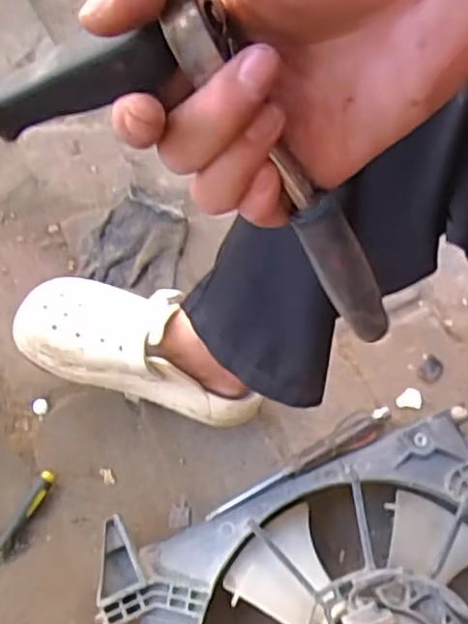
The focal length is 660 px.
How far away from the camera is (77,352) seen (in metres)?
0.63

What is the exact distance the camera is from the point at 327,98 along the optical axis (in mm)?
231

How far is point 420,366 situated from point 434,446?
0.340 ft

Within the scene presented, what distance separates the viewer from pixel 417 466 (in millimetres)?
653

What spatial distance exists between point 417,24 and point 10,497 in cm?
62.5

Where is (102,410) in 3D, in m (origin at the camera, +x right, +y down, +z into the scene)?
(-0.144, 0.108, 0.711)

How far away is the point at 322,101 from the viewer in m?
0.23

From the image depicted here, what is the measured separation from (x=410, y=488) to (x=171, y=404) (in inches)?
9.62

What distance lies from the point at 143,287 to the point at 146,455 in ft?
0.64

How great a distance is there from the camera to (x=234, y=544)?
0.62 meters

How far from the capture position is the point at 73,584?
0.64m

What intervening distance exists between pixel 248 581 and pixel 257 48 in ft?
1.66

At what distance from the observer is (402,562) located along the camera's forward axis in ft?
1.98

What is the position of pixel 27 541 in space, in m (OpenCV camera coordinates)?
(-0.210, 0.234, 0.661)

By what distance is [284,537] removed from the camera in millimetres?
618

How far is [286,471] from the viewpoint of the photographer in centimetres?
67.8

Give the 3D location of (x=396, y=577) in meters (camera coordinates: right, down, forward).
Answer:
(0.141, 0.231, 0.567)
